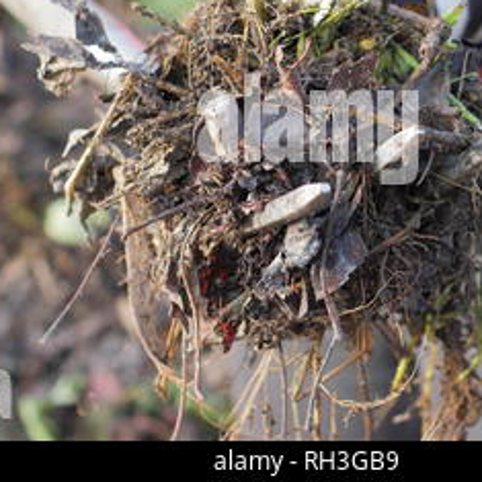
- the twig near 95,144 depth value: 1223 mm
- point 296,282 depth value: 1162 mm
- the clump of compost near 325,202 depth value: 1137 mm
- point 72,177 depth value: 1240 mm
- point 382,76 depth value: 1210 mm
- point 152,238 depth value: 1234 mm
